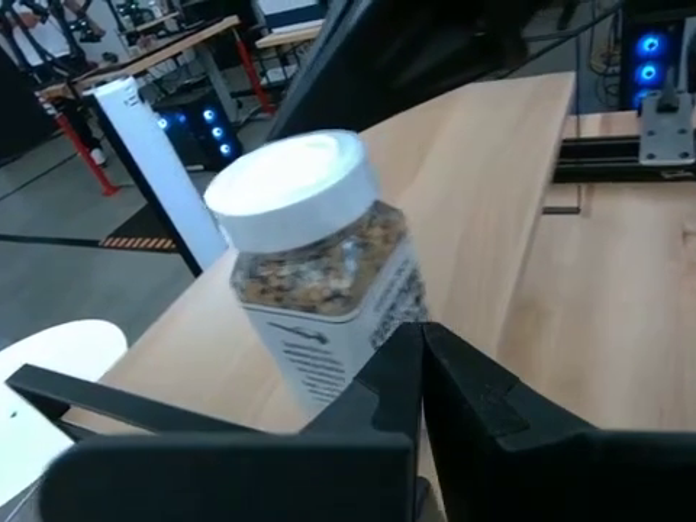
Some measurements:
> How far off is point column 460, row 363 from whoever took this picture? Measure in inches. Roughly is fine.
Approx. 3 in.
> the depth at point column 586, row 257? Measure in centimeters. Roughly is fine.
Approx. 42 cm.
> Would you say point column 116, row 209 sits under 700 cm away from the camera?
Yes.
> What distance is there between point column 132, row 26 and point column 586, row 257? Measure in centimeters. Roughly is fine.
Approx. 409 cm.
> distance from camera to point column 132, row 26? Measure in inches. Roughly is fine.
Approx. 143 in.
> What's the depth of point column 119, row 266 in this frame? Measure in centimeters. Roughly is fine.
Approx. 270 cm.
